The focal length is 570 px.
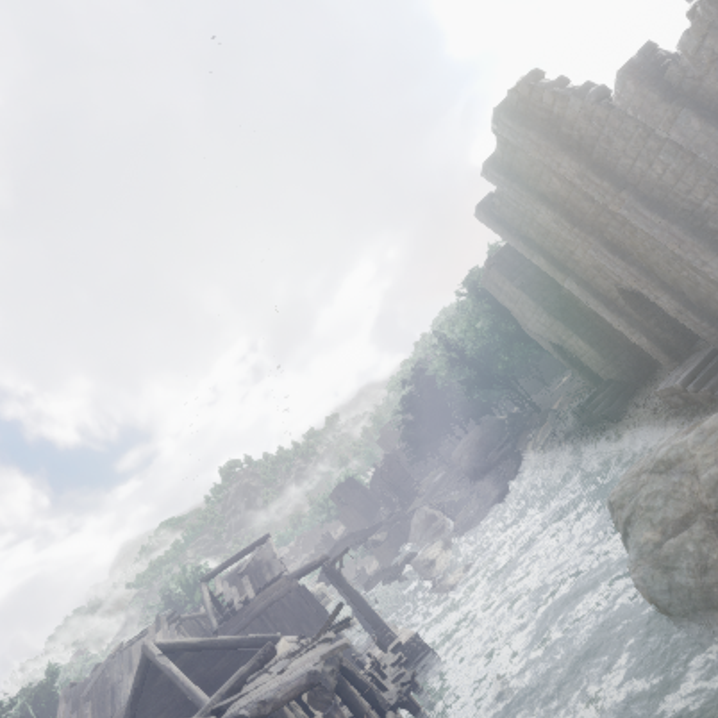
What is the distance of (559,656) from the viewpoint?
2017cm

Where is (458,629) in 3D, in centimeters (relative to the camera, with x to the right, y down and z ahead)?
(448, 1299, 3068)

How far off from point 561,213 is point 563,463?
18.9 meters

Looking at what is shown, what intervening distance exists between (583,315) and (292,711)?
26.8 meters

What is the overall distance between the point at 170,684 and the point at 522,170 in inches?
1002

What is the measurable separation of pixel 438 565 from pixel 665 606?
2971 centimetres

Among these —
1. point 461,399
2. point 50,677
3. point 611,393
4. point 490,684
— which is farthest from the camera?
point 461,399

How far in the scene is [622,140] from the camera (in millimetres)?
19718

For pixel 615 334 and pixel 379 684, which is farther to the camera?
pixel 615 334

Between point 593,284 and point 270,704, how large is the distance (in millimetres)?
23923

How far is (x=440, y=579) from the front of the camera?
43.4m

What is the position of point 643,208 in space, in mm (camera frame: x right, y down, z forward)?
(9732, -5462, 21211)

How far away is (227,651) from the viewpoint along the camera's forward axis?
74.0ft

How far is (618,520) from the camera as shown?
17423 mm

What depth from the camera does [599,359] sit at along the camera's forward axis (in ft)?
119

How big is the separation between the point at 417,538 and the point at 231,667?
36.7 metres

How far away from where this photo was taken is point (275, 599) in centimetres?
3157

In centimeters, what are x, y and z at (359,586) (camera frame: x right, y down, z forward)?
(-68, 2725, 7411)

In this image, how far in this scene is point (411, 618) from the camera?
40.5 metres

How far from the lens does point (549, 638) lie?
21872 millimetres

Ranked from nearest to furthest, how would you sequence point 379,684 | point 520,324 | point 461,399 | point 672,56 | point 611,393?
point 672,56
point 379,684
point 611,393
point 520,324
point 461,399

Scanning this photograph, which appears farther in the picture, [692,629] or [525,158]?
[525,158]
